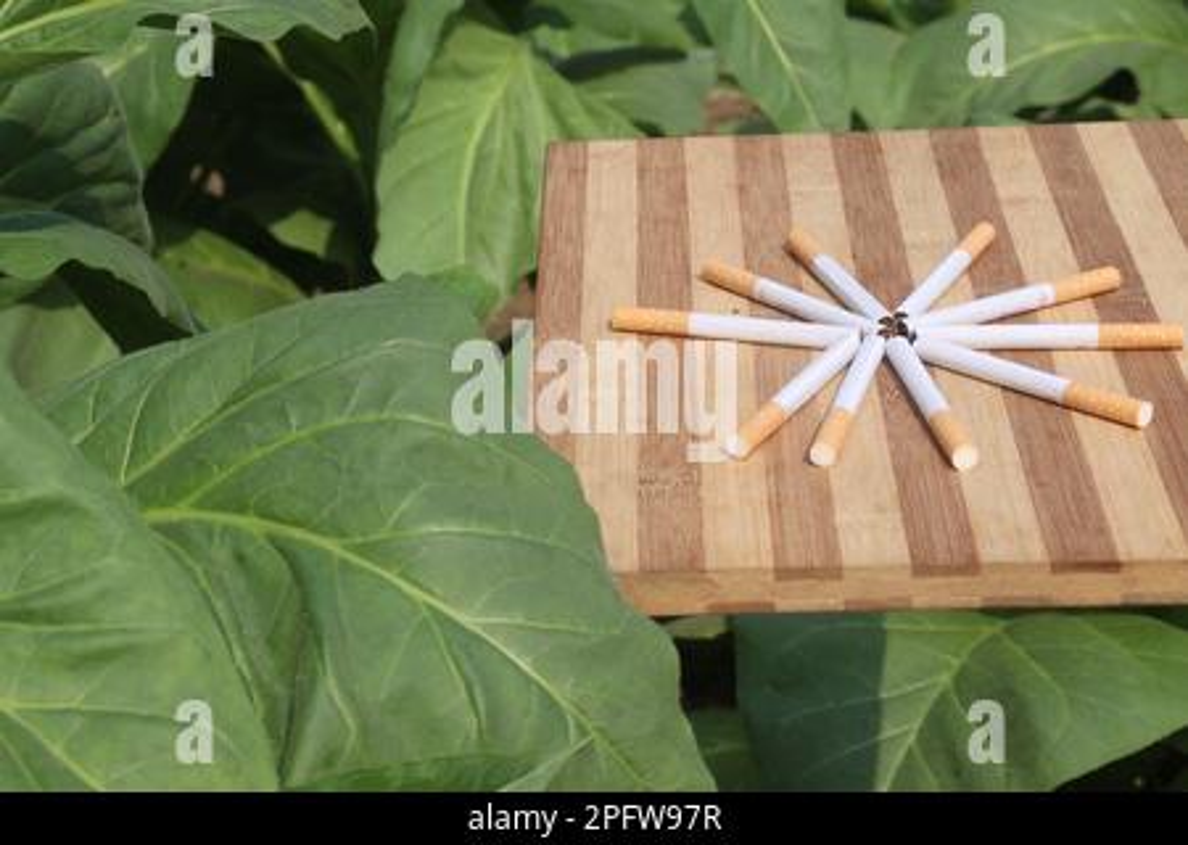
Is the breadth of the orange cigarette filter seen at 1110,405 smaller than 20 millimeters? yes
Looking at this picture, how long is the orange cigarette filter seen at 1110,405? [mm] 26 millimeters
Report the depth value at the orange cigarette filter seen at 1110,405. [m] 0.873 meters
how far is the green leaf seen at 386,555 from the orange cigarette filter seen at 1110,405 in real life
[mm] 216 millimeters
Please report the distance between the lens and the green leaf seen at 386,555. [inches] 32.3 inches
